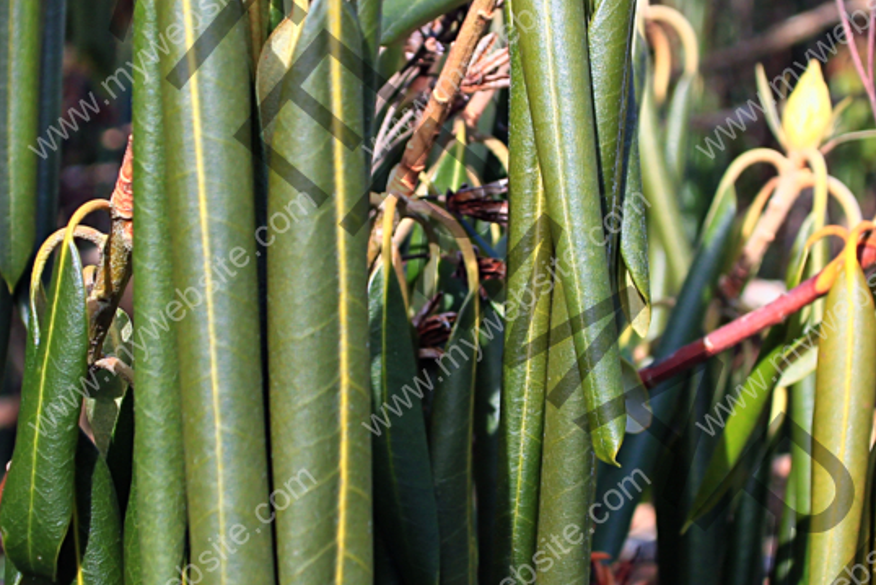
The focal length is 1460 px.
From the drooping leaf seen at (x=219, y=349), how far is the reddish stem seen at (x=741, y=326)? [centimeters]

11.2 centimeters

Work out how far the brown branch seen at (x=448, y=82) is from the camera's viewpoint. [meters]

0.236 meters

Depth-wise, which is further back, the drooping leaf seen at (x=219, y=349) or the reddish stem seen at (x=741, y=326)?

the reddish stem

